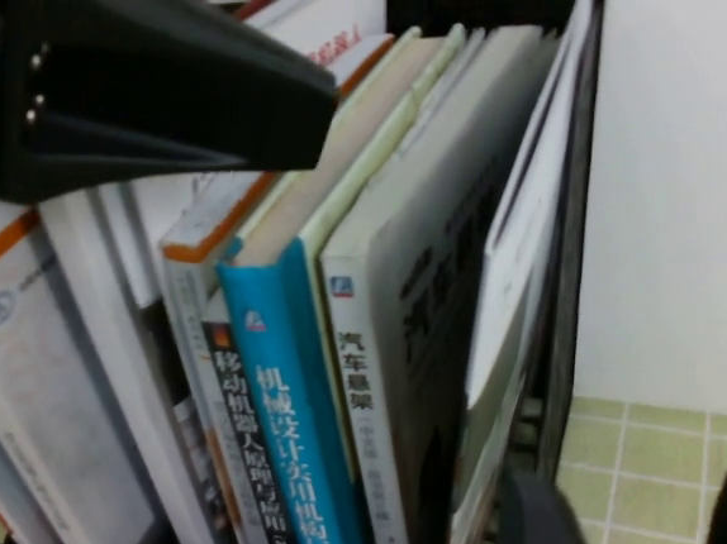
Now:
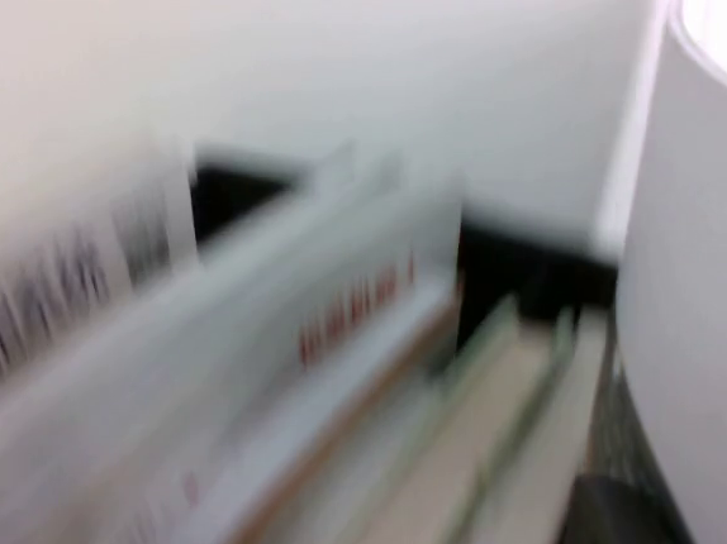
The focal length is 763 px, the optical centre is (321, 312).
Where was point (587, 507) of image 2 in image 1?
on the gripper
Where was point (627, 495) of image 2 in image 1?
on the gripper
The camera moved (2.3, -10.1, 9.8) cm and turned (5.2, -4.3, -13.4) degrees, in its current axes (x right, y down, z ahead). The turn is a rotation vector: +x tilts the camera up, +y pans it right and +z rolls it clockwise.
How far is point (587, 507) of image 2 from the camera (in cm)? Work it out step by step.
Match in image 1: it moves with the camera, so can't triangulate
Depth by eye ≈ 10.1 cm
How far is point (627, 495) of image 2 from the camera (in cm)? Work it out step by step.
Match in image 1: it moves with the camera, so can't triangulate
Depth by eye ≈ 10.1 cm
